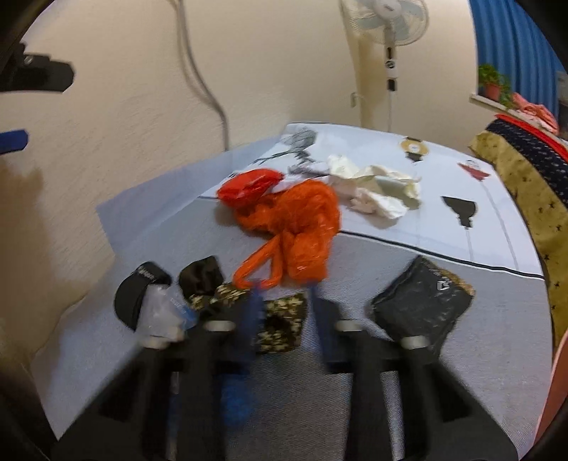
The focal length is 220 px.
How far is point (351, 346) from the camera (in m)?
0.071
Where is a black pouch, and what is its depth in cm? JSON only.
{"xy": [422, 305], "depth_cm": 13.5}
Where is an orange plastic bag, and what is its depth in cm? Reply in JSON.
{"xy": [298, 219], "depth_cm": 17.9}
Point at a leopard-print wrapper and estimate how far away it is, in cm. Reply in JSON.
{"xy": [280, 320], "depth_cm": 10.6}
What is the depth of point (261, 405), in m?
0.102
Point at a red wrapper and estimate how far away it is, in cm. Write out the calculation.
Position in the image: (248, 184)
Endpoints: (223, 202), (275, 171)
Size in pixels = √((275 − 223)² + (202 − 171)²) = 61 px
Real size ≈ 6.5 cm
Distance = focal length × real size ÷ size in pixels = 220 × 6.5 ÷ 61 = 23.4 cm
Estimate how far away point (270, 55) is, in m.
0.347
